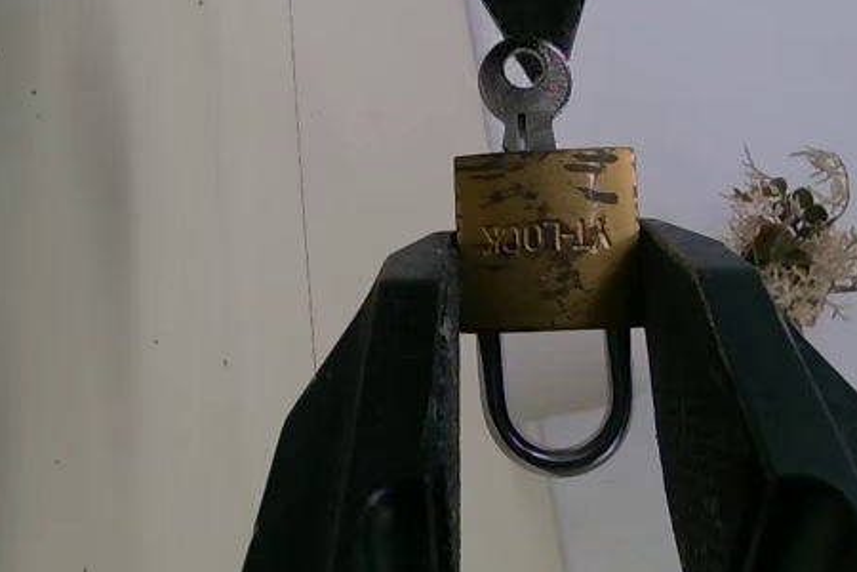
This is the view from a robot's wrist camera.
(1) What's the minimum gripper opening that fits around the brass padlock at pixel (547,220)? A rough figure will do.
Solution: 2 cm
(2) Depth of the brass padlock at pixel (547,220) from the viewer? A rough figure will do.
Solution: 10 cm
